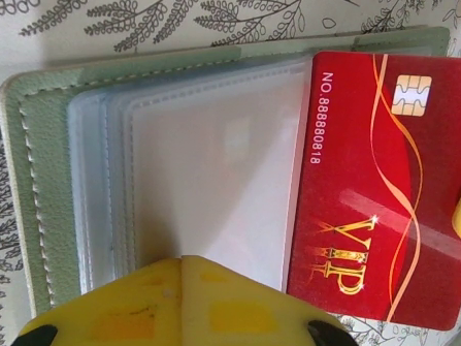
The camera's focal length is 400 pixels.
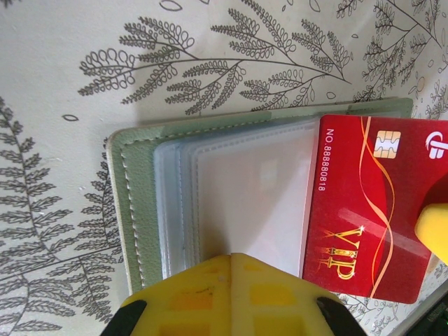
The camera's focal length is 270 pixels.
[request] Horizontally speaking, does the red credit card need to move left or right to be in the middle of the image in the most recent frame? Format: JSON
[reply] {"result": "left"}
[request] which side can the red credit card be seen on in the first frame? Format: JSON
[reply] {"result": "right"}
